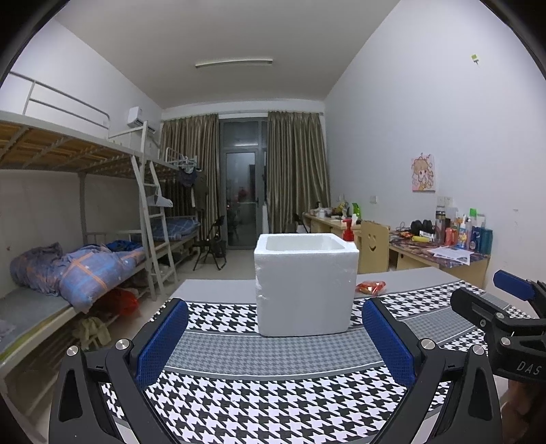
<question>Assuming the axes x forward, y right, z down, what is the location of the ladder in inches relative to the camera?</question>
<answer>[73.8, -47.2, -14.6]</answer>
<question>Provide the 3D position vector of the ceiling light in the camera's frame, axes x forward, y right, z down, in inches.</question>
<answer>[89.6, -12.4, -101.3]</answer>
